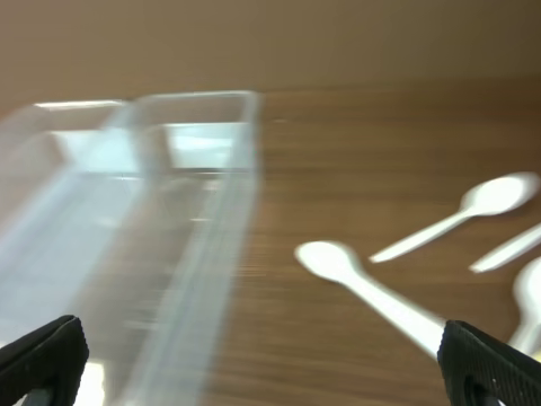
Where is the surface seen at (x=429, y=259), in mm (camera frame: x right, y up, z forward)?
(131, -47, 303)

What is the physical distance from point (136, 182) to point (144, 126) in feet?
0.233

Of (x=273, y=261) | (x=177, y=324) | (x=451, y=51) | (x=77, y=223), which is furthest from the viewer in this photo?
(x=451, y=51)

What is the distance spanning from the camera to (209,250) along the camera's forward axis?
33.6cm

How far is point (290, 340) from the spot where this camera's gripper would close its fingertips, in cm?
17.8

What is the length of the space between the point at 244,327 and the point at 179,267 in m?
0.087

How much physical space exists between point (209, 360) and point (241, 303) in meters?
0.050

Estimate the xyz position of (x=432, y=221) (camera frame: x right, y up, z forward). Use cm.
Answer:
(14.7, -1.7, 33.5)

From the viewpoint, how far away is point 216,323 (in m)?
0.277

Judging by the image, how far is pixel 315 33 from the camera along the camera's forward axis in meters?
0.546

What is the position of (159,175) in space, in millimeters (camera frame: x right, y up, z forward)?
(-131, 33, 430)

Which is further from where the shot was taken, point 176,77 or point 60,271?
point 176,77

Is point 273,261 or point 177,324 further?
point 273,261

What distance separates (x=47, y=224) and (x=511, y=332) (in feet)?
1.422

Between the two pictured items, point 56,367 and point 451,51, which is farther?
point 451,51

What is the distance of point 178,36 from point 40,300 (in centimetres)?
43.5

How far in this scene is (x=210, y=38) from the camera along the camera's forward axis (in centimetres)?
56.6

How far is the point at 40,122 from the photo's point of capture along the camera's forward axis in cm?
40.0

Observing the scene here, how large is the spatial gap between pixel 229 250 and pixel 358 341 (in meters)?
0.137

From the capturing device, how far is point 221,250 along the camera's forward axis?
33.4 cm

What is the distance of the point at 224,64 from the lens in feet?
1.934

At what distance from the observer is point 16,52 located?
0.608 m

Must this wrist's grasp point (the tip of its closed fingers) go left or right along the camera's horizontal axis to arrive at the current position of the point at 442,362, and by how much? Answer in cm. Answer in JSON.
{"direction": "right", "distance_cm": 4.7}

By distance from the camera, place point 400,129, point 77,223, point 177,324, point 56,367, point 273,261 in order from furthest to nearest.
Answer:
point 400,129, point 77,223, point 273,261, point 177,324, point 56,367

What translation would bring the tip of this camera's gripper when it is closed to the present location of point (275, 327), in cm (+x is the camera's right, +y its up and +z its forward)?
(0.6, -5.7, 17.4)

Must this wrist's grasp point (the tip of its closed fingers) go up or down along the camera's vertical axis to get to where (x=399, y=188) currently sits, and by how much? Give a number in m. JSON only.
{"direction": "up", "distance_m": 0.049}

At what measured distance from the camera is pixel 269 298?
0.290 m
